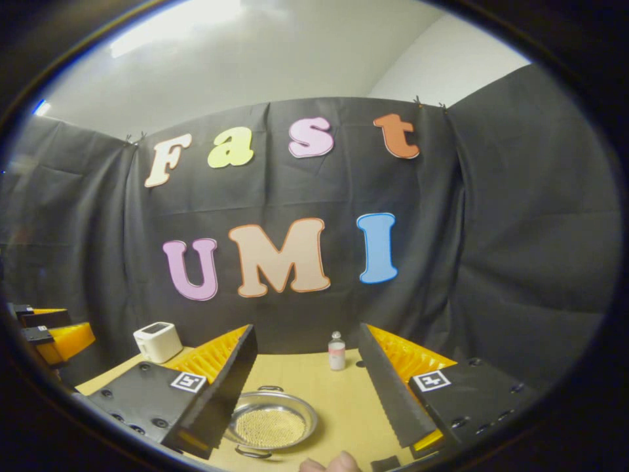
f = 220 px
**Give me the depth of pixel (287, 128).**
80.5 cm.

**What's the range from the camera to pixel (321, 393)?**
Maybe 50.4 cm.

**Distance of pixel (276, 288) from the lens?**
The camera is 79.7 cm from pixel (276, 288).

